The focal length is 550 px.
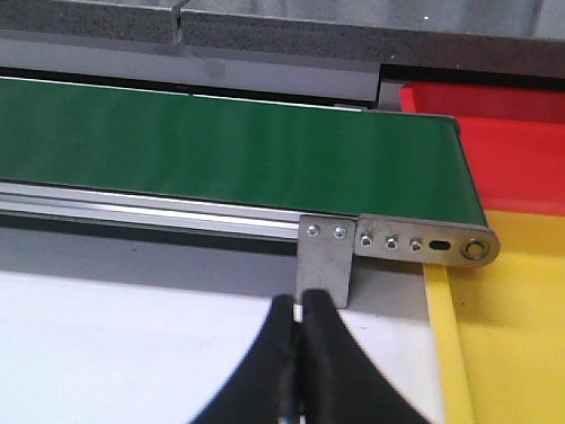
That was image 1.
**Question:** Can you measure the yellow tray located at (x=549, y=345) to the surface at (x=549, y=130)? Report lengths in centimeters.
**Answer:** ~33.0 centimetres

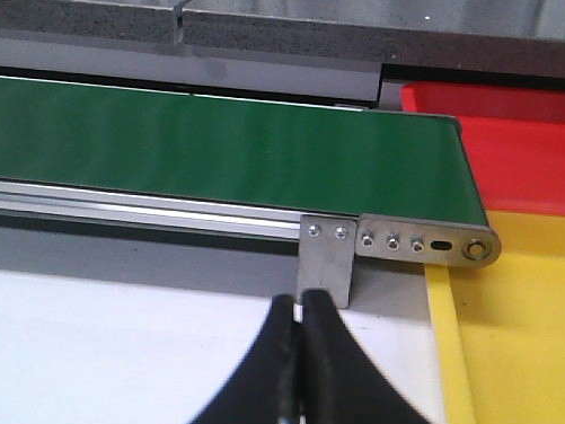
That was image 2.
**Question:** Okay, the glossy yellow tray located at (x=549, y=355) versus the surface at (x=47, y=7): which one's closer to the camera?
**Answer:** the glossy yellow tray located at (x=549, y=355)

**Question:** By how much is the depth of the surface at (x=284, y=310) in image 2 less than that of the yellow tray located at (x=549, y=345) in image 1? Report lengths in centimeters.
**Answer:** 22.9 centimetres

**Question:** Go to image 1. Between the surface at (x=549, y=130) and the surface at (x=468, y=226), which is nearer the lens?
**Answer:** the surface at (x=468, y=226)

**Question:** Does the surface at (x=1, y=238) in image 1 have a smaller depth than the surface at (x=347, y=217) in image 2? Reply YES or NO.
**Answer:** NO

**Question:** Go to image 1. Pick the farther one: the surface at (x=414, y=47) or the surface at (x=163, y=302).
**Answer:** the surface at (x=414, y=47)

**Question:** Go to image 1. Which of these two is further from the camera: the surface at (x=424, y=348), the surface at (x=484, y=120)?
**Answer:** the surface at (x=484, y=120)

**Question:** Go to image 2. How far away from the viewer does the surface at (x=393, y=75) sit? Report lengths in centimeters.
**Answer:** ~60.7 centimetres

